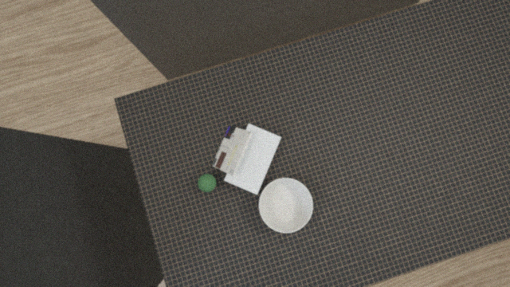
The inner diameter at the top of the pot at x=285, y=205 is 11 cm.
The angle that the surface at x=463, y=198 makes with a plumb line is 90°.
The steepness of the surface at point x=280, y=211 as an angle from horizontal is 0°.
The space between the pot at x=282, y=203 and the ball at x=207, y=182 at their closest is 10 cm.
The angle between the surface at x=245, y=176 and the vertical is 90°.
